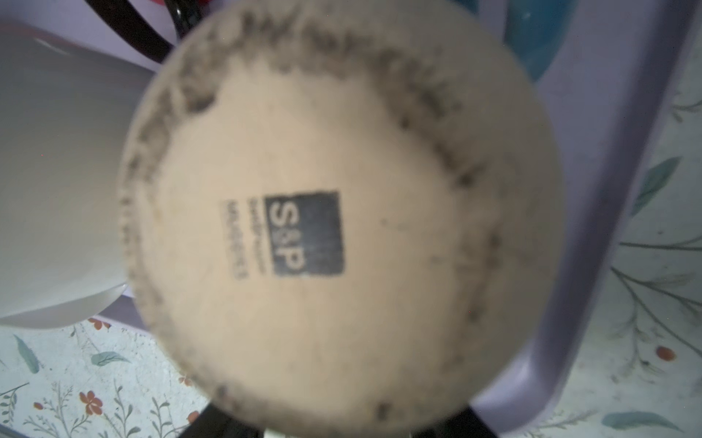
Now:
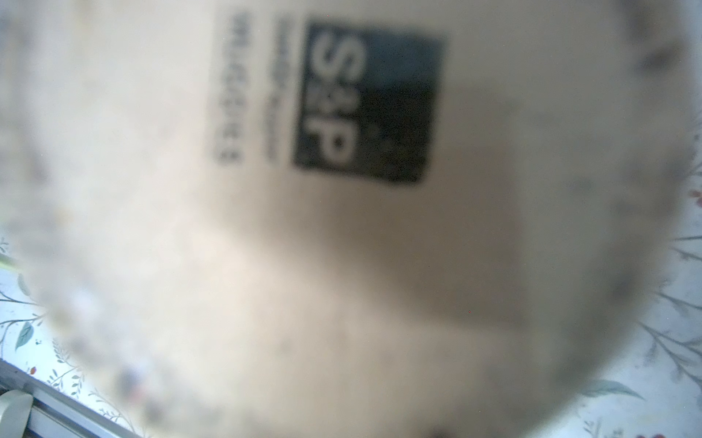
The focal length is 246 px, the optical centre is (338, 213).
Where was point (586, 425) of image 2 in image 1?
out of view
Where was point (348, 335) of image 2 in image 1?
moved
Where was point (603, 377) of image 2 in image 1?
[640, 410]
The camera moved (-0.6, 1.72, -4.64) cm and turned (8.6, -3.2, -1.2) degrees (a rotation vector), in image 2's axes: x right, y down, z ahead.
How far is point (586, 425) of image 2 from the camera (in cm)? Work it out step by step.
Same point in image 1: out of view, so can't triangulate
Depth: about 14.0 cm
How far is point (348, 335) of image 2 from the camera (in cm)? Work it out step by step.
Same point in image 1: it moved, so can't triangulate
Depth: about 8.4 cm
